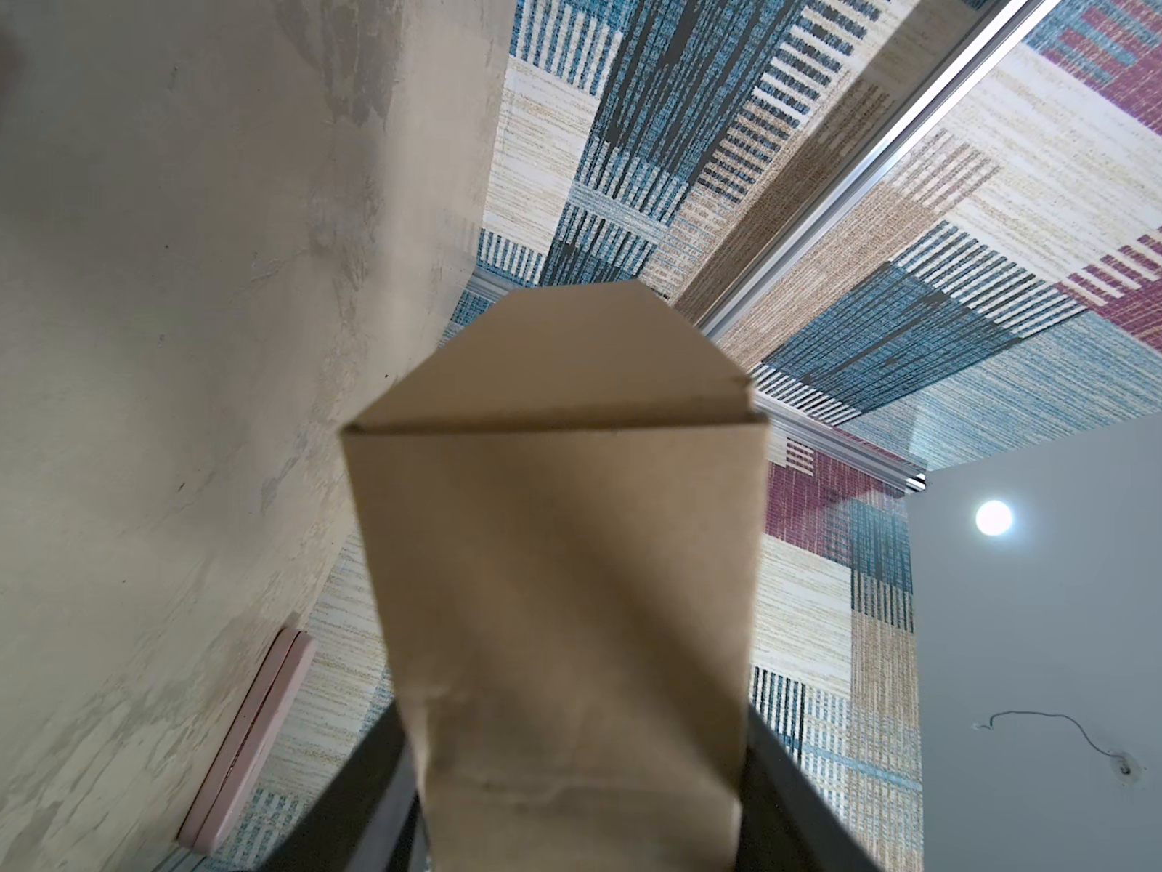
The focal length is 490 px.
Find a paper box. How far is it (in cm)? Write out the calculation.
Pixel: (596, 655)
Edge pixels: (372, 576), (755, 576)
Apparent size = 755 - 372 = 383 px
Real size ≈ 4.8 cm
Distance = focal length * real size / apparent size = 490 * 4.8 / 383 = 6.1 cm
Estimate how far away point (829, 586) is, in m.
0.84
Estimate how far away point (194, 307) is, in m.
0.18
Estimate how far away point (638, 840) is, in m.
0.07
